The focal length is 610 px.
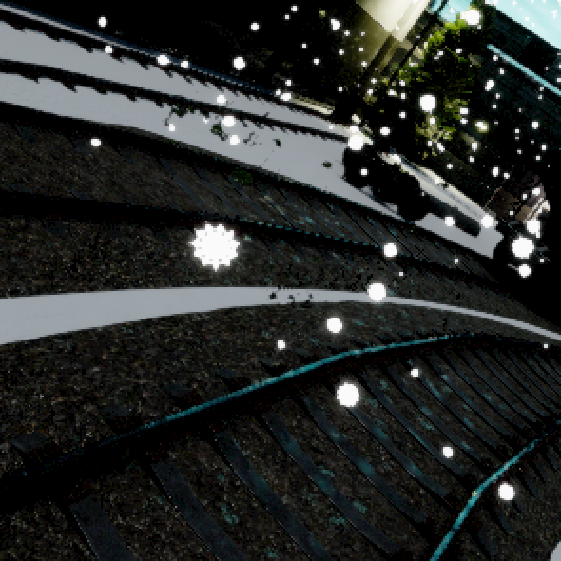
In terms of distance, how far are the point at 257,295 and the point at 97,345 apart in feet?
9.51

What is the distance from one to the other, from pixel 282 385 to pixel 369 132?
94.8 feet

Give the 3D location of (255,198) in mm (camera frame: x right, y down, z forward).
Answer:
(-384, -1549, 11304)

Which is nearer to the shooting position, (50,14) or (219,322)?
(219,322)

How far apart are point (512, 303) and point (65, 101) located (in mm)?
12202

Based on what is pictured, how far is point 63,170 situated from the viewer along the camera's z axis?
26.2 ft

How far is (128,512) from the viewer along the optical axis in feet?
14.6

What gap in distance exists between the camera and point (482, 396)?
9392 mm

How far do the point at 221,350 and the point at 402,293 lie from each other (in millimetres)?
6036

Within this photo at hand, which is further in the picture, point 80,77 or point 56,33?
point 56,33

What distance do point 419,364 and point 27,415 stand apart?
5.86 metres

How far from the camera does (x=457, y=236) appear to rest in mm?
21026

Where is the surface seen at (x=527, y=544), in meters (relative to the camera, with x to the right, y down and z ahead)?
(2.77, 2.88, 6.81)

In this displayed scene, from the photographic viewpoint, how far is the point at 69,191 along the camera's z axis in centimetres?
759

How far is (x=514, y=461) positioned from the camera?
7507mm

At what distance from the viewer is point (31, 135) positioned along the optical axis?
8.22m

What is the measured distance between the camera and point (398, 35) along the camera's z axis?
31.1 metres

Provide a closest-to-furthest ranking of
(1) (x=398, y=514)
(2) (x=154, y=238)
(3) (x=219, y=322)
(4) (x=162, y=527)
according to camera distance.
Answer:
(4) (x=162, y=527) < (1) (x=398, y=514) < (3) (x=219, y=322) < (2) (x=154, y=238)

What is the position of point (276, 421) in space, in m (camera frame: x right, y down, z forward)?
(0.02, 1.26, 5.98)

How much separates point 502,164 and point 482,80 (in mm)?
5103

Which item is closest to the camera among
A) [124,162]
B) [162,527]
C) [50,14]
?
[162,527]

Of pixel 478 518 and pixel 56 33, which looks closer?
pixel 478 518

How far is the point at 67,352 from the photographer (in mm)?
5493
